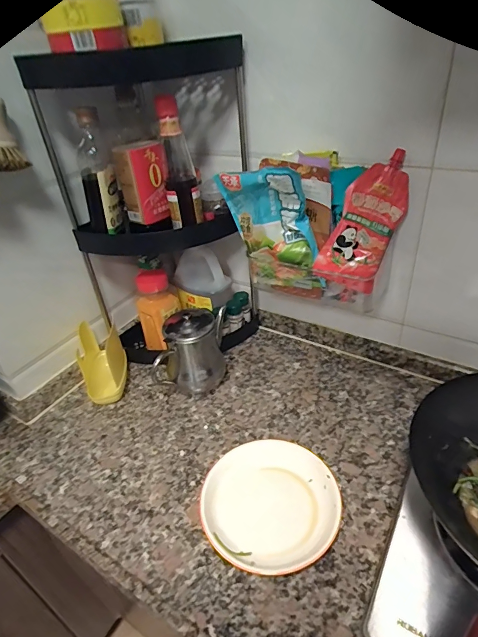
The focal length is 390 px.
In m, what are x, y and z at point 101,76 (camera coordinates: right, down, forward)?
(-0.237, -0.419, 0.682)

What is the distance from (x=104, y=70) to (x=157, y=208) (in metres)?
0.239

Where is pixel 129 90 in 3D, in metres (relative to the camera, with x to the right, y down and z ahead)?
(-0.194, -0.404, 0.699)

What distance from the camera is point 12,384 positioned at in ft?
2.536

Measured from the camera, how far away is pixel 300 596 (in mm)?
508

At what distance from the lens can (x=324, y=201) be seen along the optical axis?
63.0 centimetres

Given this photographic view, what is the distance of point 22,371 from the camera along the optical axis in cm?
80.6

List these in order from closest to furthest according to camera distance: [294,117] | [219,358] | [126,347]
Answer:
[294,117]
[219,358]
[126,347]

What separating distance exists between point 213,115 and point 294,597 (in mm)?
833

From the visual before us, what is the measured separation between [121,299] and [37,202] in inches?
11.46

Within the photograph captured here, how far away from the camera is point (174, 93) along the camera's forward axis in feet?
2.598

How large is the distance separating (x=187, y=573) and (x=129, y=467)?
0.694ft

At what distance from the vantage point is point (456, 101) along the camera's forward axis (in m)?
0.574

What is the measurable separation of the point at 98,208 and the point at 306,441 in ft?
1.870

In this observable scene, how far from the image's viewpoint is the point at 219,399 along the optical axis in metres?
0.808

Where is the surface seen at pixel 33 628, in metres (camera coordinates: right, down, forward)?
(-0.447, 0.674, 0.858)

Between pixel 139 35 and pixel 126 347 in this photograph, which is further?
pixel 126 347

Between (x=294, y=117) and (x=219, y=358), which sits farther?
(x=219, y=358)

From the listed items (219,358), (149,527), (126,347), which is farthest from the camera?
(126,347)

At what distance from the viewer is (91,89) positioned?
0.696 metres

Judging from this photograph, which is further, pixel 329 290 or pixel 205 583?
pixel 329 290

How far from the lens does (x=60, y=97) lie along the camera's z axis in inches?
27.76

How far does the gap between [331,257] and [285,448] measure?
332 millimetres
